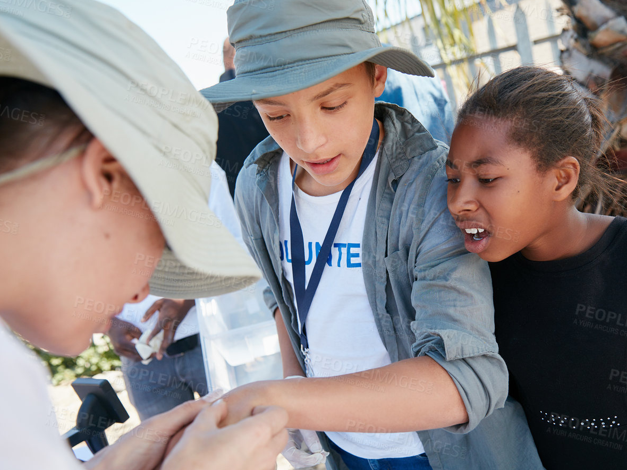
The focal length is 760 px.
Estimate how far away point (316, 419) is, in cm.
73.1
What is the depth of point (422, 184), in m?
0.840
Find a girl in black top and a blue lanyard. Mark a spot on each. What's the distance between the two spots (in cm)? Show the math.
Girl in black top: at (601, 321), depth ~ 88.1 cm
Blue lanyard: at (328, 242), depth ~ 87.9 cm
Offset across the image ~ 33.2 cm
Depth offset = 88.1 - 87.9 = 0.2 cm
Total distance = sqrt(offset across the image**2 + depth offset**2) = sqrt(33.2**2 + 0.2**2) = 33.2 cm
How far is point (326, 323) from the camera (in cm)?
90.9
